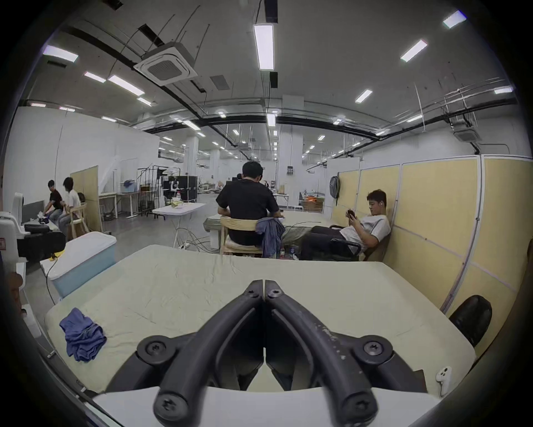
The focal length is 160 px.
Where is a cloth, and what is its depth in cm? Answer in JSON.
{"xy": [269, 227], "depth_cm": 134.2}
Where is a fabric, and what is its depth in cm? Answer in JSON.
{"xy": [248, 199], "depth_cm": 133.4}
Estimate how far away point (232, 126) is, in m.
7.03
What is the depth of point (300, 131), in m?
6.17
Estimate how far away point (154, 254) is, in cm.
95.4
